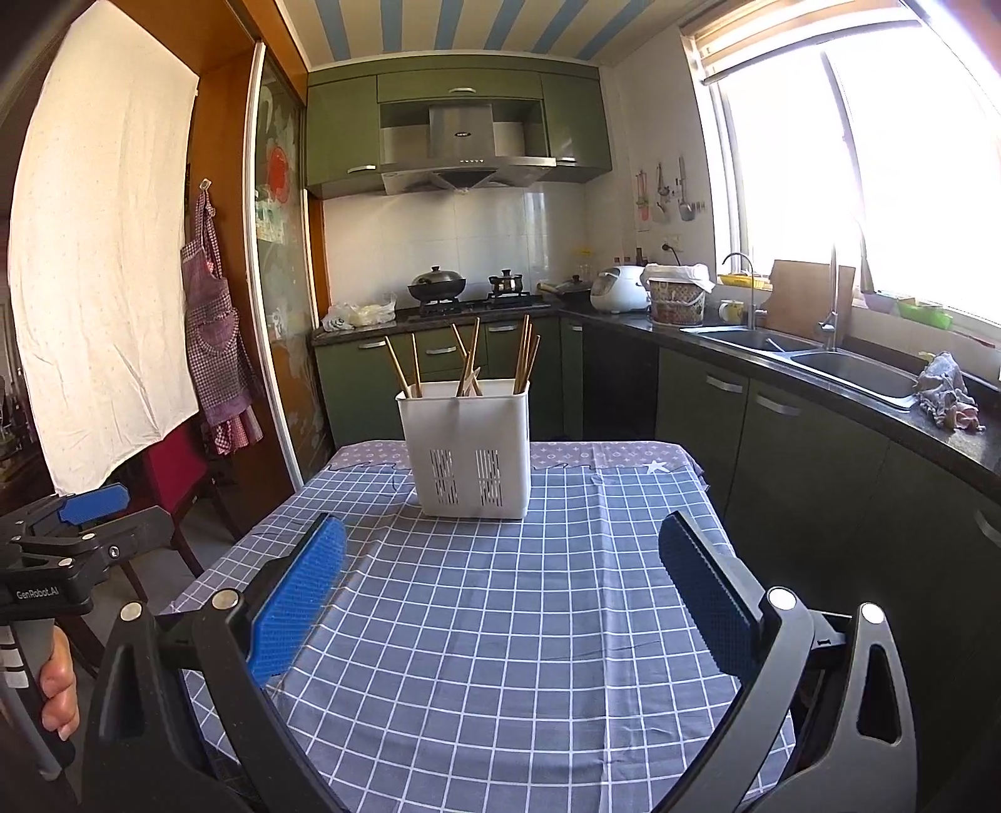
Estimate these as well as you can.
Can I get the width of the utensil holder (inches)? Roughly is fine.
5

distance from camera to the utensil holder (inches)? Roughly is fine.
17

